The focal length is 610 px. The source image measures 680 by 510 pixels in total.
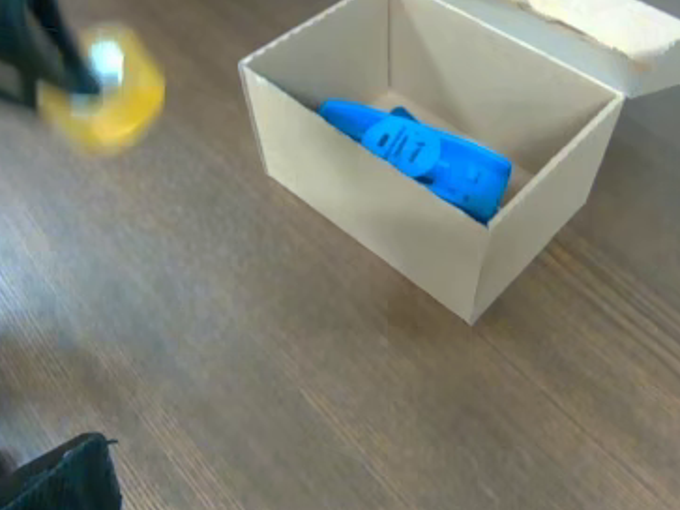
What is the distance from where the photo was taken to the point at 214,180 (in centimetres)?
46.3

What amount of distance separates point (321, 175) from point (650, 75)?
0.706 feet

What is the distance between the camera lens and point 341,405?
0.356 metres

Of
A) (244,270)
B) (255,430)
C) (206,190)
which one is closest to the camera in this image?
(255,430)

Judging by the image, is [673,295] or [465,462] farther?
[673,295]

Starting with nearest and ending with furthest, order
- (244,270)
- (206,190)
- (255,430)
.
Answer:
(255,430), (244,270), (206,190)

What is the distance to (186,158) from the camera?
48.0 cm

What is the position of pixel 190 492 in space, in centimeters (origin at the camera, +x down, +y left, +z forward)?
(12.6, 7.8, 33.8)

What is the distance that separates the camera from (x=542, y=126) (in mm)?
401

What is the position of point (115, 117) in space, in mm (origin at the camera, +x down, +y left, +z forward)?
(-61, 98, 280)

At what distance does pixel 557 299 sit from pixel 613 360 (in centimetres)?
5.2

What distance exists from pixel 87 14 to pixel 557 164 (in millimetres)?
487

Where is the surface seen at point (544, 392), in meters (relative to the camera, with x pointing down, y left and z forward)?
(0.081, -0.120, 0.347)

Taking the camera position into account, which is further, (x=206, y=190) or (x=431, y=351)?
(x=206, y=190)

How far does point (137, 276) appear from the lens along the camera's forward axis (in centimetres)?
42.0

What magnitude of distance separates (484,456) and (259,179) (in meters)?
0.254

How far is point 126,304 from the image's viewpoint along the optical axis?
0.408 m

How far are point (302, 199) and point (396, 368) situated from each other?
0.487 ft

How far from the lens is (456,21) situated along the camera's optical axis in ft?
1.314

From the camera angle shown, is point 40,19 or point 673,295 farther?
point 673,295

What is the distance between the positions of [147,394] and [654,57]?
1.384ft

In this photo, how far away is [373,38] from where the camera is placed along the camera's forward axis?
1.475 feet

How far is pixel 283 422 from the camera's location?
35.3 cm
